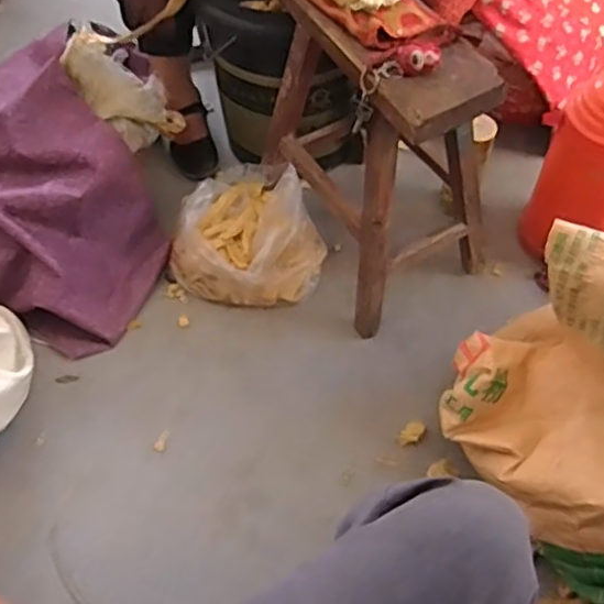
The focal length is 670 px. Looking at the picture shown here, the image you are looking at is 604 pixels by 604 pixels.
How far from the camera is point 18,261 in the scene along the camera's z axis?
1107 mm

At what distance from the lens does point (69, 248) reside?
110.2cm

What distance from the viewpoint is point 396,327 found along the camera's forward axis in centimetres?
112.1

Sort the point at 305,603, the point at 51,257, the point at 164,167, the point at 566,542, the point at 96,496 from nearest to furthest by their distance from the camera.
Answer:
the point at 305,603 → the point at 566,542 → the point at 96,496 → the point at 51,257 → the point at 164,167

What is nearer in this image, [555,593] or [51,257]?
[555,593]

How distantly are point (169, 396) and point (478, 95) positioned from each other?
0.637 meters

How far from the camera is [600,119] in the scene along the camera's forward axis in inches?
37.07

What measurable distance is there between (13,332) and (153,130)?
42.7 centimetres

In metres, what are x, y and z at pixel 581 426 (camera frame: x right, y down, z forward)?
(0.350, 0.156, 0.825)

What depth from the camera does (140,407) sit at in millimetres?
1051

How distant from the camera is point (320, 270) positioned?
117.7cm

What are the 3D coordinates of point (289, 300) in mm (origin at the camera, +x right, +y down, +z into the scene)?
(-20, -2, 1149)

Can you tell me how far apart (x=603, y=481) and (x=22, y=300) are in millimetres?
888

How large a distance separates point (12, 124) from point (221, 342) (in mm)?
514

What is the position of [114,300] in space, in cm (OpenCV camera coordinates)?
(-30.9, -0.2, 113.3)

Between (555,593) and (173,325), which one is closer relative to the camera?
(555,593)

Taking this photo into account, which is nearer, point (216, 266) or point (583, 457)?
point (583, 457)

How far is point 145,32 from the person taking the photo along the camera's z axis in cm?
116.1

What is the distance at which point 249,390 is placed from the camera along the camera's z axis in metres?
1.064

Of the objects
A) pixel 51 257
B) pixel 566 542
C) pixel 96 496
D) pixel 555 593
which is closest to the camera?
pixel 566 542

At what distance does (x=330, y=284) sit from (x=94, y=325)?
400 mm

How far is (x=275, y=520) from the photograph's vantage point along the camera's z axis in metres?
0.942

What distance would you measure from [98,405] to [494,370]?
602 millimetres
